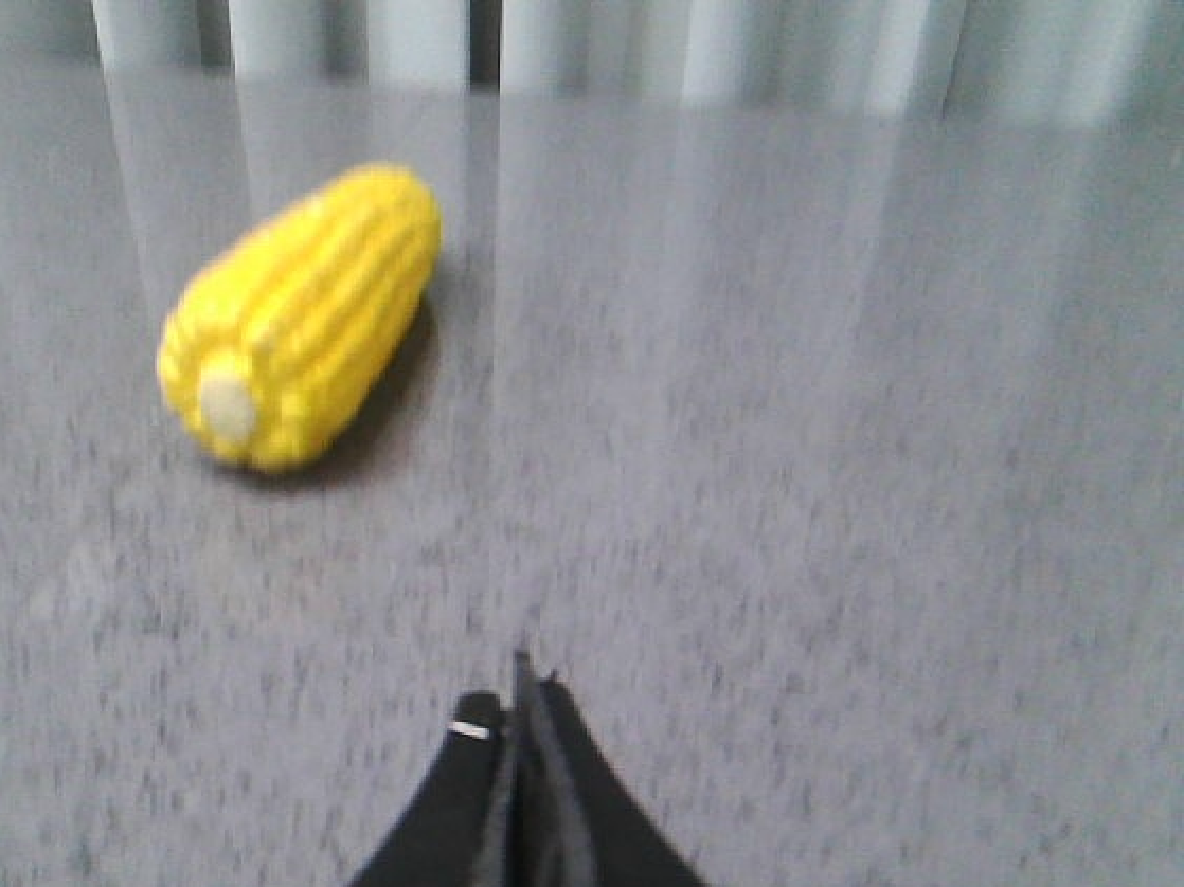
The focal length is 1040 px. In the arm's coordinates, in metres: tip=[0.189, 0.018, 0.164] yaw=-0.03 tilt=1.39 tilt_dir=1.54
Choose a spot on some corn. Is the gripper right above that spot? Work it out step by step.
Corn: at (286, 327)
Going straight down, the gripper lands: below the image
Offset right in the image ≈ -0.055 m
Offset up in the image ≈ 0.151 m
Image right, in the arm's axes = (cos(yaw), sin(yaw)) = (cos(-0.03), sin(-0.03)) = (1.000, -0.030)
Image up, in the arm's axes = (-sin(yaw), cos(yaw)) = (0.030, 1.000)
Move = offset right * image right + offset up * image up = -0.055 * (1.000, -0.030) + 0.151 * (0.030, 1.000) = (-0.050, 0.153) m
Target = tip + move = (0.189, 0.018) + (-0.050, 0.153) = (0.139, 0.171) m
Length of the move = sqrt((-0.050)^2 + 0.153^2) = 0.161 m
Lined up (within 0.02 m)? 0.161 >= 0.02, so no
